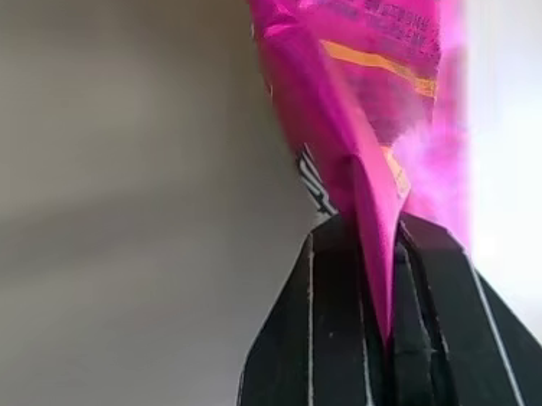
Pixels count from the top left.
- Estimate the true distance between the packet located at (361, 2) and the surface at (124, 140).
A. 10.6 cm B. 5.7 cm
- B
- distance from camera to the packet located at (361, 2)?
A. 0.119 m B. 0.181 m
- A
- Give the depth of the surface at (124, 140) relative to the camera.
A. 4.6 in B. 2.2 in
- A
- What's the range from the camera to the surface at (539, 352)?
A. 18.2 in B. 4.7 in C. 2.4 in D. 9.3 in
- C
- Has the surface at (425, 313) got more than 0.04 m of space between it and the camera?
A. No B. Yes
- B
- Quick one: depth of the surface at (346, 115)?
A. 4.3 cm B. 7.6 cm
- B
